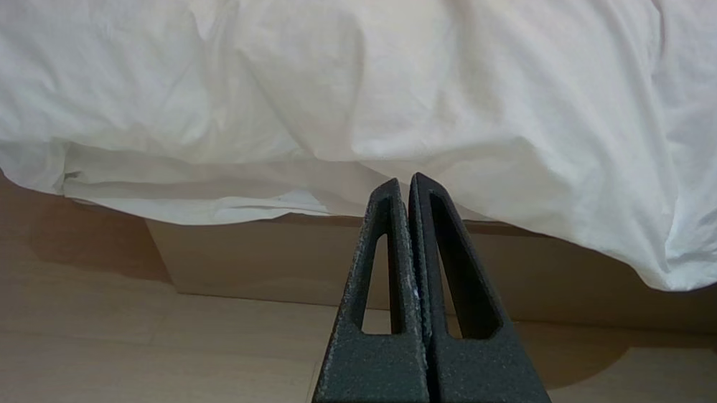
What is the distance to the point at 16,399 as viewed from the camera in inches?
32.92

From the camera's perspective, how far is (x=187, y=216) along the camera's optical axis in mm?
699

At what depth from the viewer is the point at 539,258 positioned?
760 millimetres

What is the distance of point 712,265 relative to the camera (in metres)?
0.44

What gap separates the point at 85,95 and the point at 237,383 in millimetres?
533

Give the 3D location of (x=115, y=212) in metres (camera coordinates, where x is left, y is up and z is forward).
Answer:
(0.614, -0.028, 1.184)

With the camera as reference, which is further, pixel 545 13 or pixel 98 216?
pixel 98 216

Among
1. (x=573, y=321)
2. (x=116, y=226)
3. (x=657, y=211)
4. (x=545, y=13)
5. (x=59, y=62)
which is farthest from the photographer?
(x=116, y=226)

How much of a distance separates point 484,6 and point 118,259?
0.95 meters

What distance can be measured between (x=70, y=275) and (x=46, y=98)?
0.62 metres

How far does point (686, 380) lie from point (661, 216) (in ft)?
1.68

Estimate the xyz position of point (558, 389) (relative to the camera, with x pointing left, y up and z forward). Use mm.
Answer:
(-337, -315, 765)

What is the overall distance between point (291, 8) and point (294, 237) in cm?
40.5

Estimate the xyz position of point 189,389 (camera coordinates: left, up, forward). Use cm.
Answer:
(30.1, -33.5, 82.4)

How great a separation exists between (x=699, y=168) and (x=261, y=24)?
19.02 inches

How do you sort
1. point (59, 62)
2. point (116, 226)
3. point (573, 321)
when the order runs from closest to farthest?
point (59, 62) < point (573, 321) < point (116, 226)

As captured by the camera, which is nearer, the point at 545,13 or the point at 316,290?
the point at 545,13

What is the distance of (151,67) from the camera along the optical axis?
0.56 meters

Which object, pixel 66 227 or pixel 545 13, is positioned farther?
pixel 66 227

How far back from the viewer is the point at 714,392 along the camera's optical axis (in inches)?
29.15

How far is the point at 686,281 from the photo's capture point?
432mm

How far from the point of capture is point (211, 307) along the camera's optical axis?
0.95 m

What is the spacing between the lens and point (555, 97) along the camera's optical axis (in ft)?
1.47
